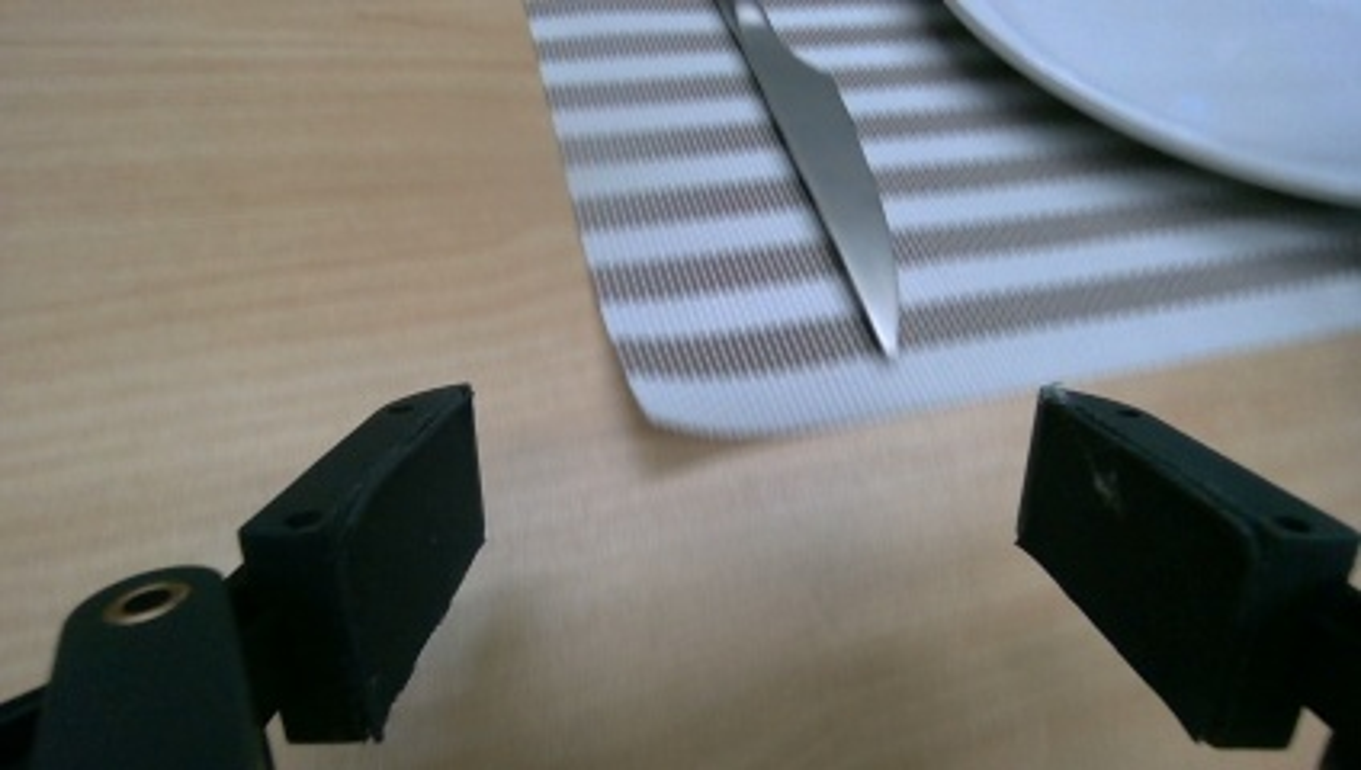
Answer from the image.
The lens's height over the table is 116 millimetres.
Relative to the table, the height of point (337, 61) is 0 millimetres.
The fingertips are 18 millimetres off the table.
